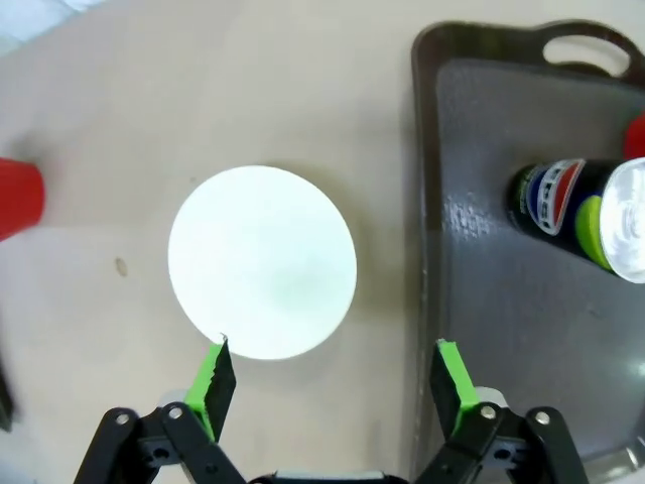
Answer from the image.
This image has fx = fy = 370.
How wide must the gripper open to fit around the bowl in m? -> approx. 0.115 metres
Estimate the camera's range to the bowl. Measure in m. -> approx. 0.207 metres
